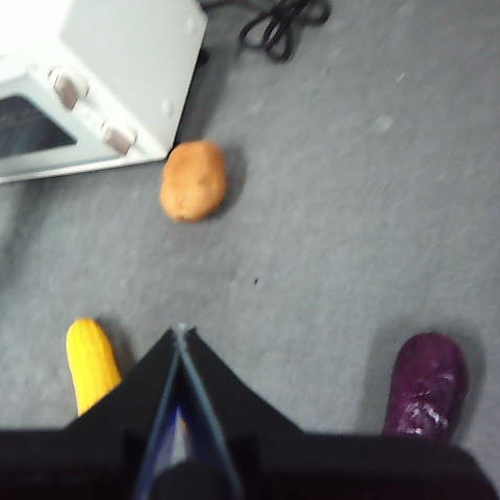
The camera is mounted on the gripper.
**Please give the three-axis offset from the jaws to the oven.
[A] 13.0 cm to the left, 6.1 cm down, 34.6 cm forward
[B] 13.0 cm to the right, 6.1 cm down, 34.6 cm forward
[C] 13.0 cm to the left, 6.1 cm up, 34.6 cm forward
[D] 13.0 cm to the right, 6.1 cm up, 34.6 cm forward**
[C]

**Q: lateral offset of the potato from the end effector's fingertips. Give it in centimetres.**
1.0 cm to the right.

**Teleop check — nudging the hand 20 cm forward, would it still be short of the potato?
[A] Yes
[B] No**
[A]

